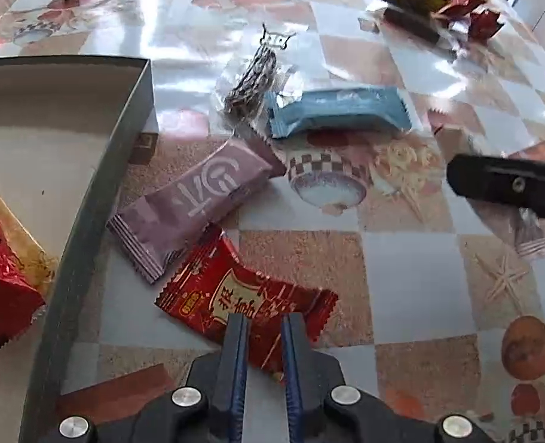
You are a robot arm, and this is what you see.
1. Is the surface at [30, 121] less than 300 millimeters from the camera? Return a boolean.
True
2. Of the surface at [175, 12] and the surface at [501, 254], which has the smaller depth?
surface at [501, 254]
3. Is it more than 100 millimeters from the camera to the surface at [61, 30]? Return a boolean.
True
